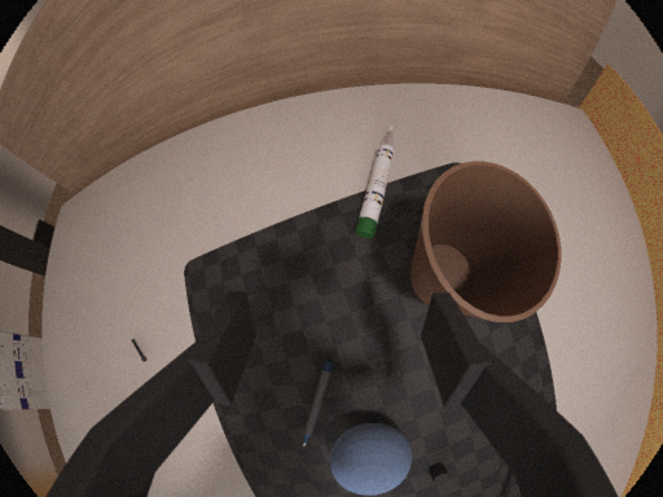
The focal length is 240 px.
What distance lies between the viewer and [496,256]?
15.8cm

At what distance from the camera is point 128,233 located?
11.37 inches

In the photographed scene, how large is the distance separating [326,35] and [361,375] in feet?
1.46

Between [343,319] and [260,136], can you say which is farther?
[260,136]

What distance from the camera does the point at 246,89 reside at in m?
0.35

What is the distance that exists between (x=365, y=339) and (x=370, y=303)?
0.109 feet

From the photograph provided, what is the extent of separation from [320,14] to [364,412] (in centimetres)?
48.8

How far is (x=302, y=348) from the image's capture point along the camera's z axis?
207mm

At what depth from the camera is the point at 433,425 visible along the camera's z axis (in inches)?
6.54

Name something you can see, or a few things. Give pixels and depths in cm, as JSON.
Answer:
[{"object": "cap", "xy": [439, 474], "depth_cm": 13.1}, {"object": "ball", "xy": [370, 458], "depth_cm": 11.8}, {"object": "pen", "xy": [317, 399], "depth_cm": 18.3}, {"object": "marker", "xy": [376, 188], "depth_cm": 22.3}, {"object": "cup", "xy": [487, 243], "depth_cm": 16.6}]

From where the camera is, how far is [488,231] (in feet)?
0.52

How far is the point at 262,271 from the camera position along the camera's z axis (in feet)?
0.77

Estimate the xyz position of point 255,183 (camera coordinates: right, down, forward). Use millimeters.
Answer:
(-91, -78, 269)

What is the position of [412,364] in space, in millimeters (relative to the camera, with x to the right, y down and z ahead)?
(72, 104, 188)

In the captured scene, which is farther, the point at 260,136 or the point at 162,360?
the point at 260,136

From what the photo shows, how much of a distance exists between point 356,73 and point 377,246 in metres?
0.32

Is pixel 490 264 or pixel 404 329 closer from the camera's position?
pixel 490 264

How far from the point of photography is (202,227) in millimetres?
264
